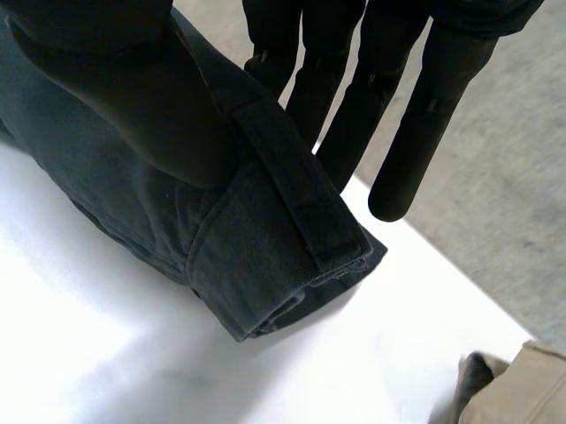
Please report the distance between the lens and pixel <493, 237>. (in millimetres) 570 millimetres
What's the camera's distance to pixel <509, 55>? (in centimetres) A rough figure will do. 50 centimetres
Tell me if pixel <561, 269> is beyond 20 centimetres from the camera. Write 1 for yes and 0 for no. 1
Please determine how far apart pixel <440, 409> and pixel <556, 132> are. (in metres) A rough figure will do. 0.42 metres
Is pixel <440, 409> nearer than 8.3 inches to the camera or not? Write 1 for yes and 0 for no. 0
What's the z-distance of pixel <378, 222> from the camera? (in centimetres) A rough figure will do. 59 centimetres
